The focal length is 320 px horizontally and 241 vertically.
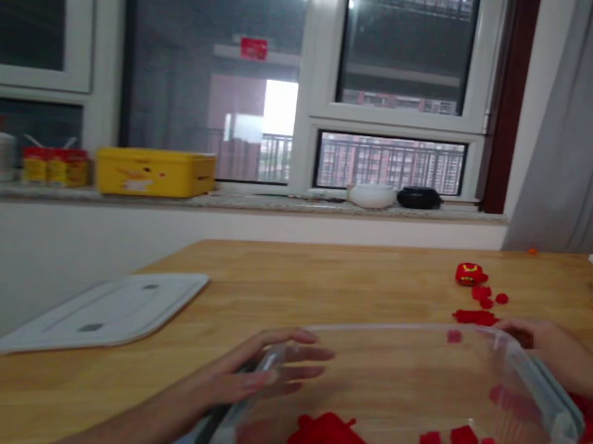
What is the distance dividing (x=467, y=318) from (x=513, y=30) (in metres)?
1.08

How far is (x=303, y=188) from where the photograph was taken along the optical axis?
1086 millimetres

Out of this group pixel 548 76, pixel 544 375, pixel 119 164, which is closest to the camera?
pixel 544 375

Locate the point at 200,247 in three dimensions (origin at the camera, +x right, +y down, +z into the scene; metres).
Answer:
(-0.210, 0.073, 0.974)

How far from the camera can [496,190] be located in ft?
2.73

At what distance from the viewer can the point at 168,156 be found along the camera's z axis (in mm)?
954

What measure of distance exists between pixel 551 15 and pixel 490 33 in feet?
0.67

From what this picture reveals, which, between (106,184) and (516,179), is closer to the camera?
(516,179)

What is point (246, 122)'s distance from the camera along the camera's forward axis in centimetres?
856.7

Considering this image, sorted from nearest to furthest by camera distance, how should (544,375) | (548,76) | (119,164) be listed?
(544,375)
(548,76)
(119,164)

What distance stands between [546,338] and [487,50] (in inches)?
42.64

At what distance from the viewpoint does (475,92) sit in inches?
33.91

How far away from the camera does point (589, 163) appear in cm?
68.3

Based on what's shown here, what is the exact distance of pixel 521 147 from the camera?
2.518ft

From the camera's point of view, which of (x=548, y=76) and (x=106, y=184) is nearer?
(x=548, y=76)

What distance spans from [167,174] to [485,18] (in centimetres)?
112.5

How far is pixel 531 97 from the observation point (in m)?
0.71

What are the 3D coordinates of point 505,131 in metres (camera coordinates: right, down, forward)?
(0.589, -0.352, 0.785)

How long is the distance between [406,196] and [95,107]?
2.958ft

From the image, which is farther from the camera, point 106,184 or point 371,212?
point 106,184

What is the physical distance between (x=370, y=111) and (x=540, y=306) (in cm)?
85.9

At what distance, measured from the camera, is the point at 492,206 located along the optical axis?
33.63 inches

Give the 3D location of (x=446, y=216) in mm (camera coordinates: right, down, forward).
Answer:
(427, -7, 906)
